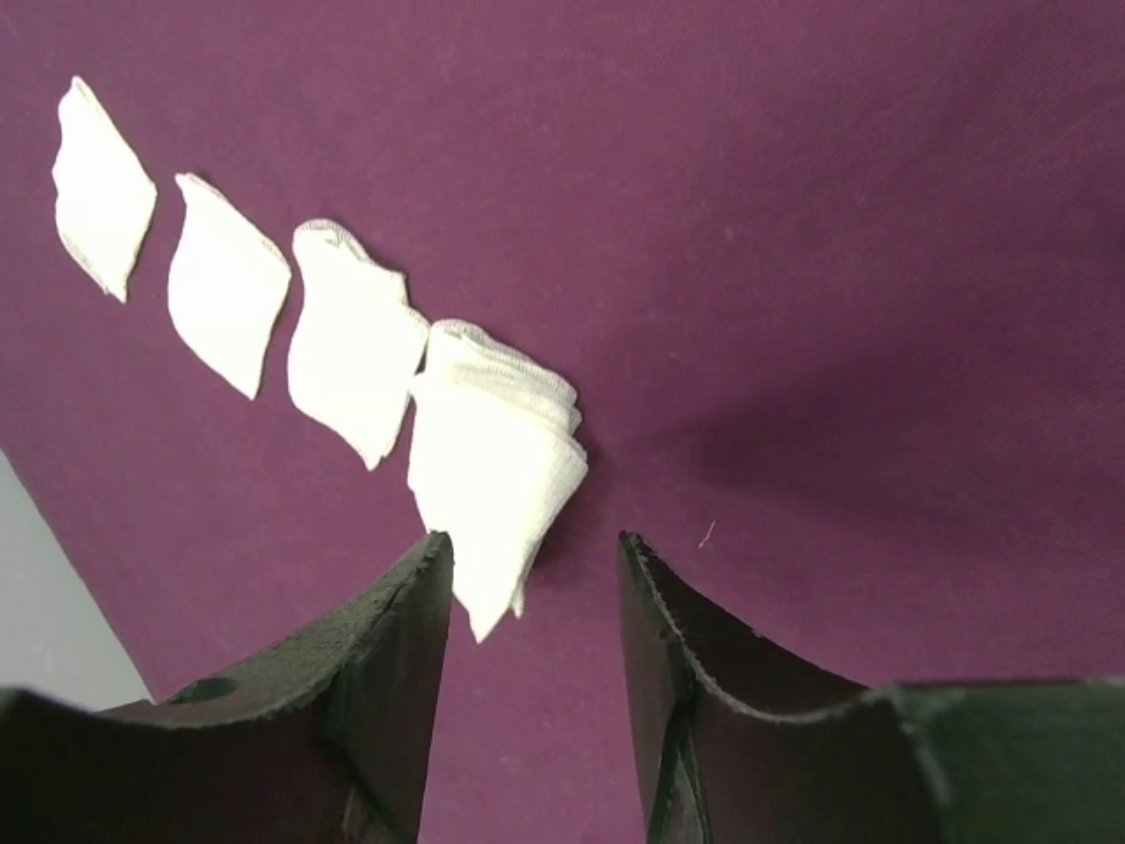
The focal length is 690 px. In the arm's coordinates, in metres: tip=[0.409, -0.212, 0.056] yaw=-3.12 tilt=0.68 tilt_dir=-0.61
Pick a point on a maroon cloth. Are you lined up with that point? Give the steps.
Maroon cloth: pixel (811, 238)
Spot straight below the gripper: (620, 469)
Gap right in the picture ≈ 0.038 m
Gap up in the picture ≈ 0.063 m
Picture right, in the arm's axes = (cos(yaw), sin(yaw)) = (cos(-3.12), sin(-3.12)) = (-1.000, -0.022)
Picture up, in the arm's axes = (-sin(yaw), cos(yaw)) = (0.022, -1.000)
Move = gap right * picture right + gap up * picture up = 0.038 * (-1.000, -0.022) + 0.063 * (0.022, -1.000) = (-0.037, -0.064) m
Goal = tip + move = (0.409, -0.212) + (-0.037, -0.064) = (0.372, -0.276) m
Length of the move = sqrt((-0.037)^2 + (-0.064)^2) = 0.074 m
Lined up (within 0.02 m)? 0.074 >= 0.02, so no
